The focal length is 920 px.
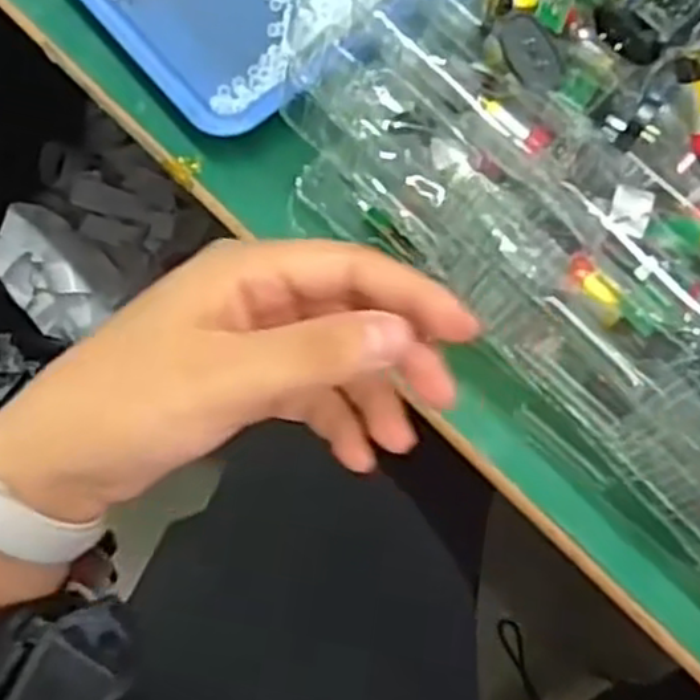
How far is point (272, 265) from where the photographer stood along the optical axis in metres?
0.299

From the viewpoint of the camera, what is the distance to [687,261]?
37.3cm

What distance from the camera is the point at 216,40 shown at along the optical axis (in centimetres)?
47.7

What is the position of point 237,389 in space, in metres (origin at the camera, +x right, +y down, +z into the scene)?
(-0.034, 0.011, 0.280)

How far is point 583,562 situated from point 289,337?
0.716ft

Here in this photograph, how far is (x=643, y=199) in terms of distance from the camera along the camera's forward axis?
37.7 centimetres

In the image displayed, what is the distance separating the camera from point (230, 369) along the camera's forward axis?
27.9 cm

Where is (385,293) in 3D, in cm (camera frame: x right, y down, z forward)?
(1.1, -1.9, 30.0)

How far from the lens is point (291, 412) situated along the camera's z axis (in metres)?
0.343

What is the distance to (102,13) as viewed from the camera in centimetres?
46.0

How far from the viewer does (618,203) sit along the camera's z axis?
0.380m

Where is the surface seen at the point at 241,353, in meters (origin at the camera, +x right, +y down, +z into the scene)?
(-0.033, 0.000, 0.281)

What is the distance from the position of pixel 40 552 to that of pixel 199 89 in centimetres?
25.6

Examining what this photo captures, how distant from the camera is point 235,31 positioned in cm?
47.9
